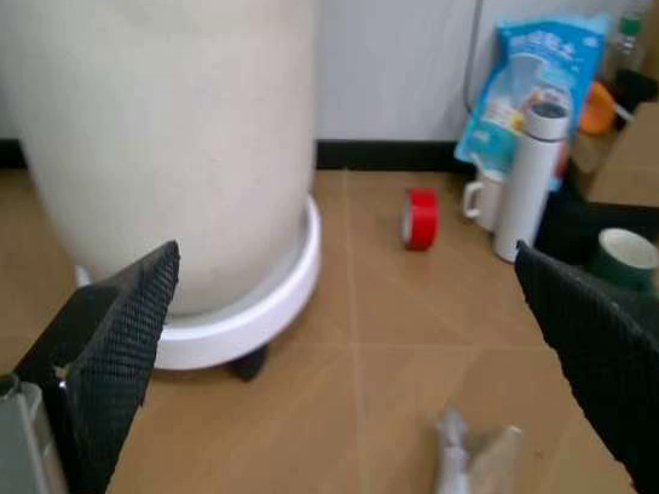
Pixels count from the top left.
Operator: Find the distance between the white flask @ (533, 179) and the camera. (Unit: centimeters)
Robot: 70.0 cm
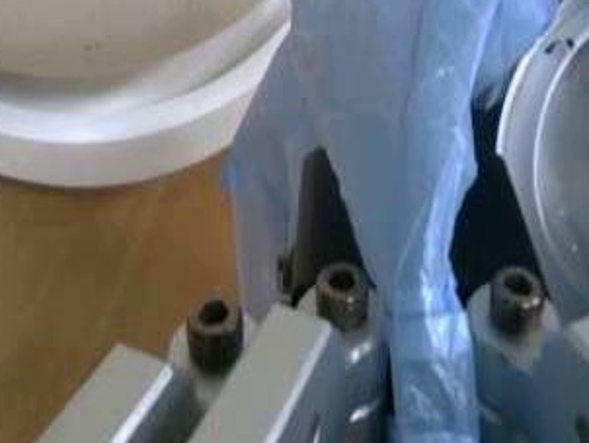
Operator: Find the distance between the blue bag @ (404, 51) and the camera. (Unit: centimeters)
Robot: 9.8 cm
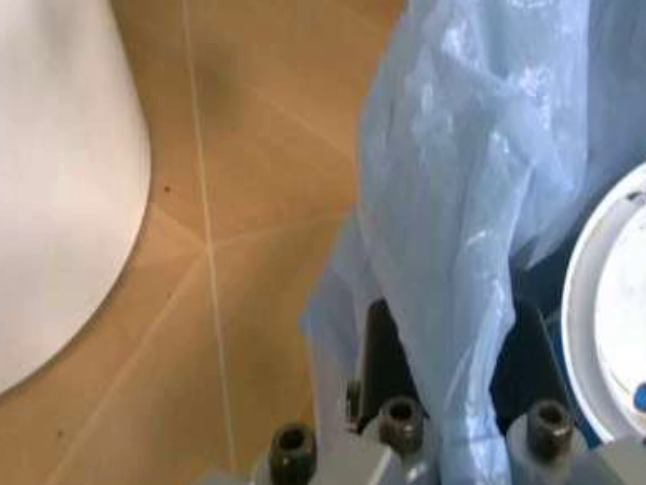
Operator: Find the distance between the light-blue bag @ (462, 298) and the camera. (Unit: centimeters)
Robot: 9.6 cm
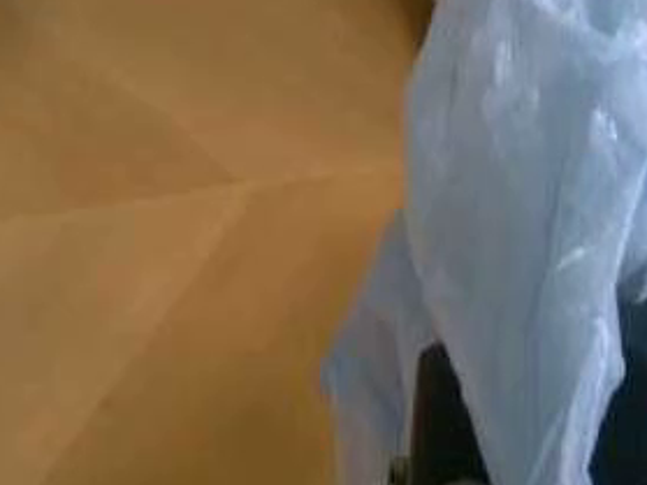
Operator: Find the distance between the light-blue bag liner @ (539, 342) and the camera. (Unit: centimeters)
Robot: 9.3 cm
